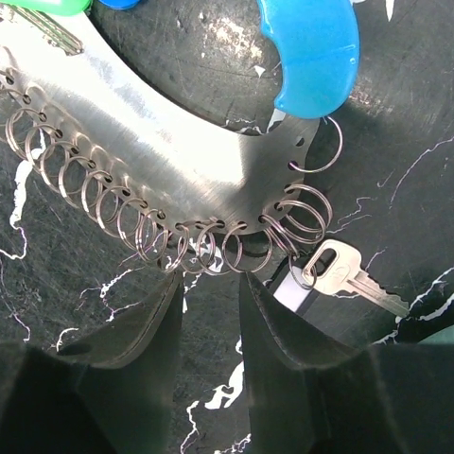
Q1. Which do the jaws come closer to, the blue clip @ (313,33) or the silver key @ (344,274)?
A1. The silver key

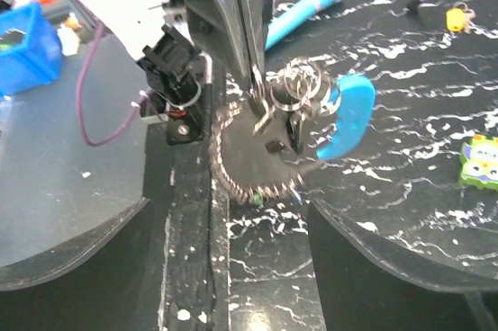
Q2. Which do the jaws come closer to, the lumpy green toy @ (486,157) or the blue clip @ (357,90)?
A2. The blue clip

